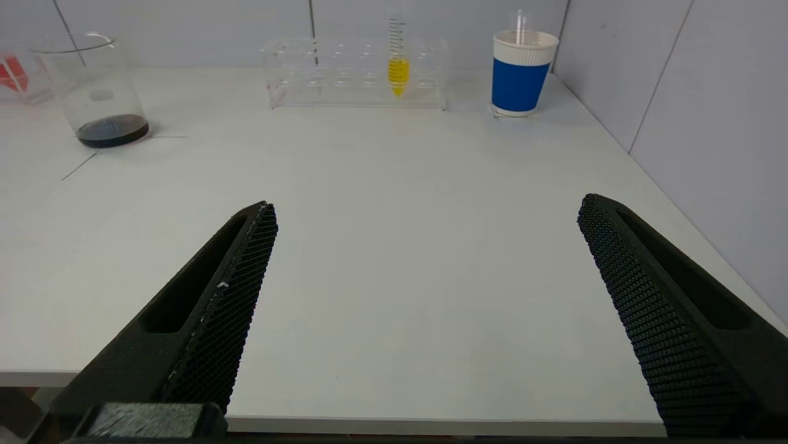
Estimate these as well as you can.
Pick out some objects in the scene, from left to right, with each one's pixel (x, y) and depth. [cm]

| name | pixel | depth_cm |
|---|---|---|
| clear beaker | [88, 73] | 39.8 |
| clear plastic tube | [399, 64] | 51.5 |
| blue white paper cup | [520, 71] | 47.8 |
| clear plastic tube | [521, 34] | 50.9 |

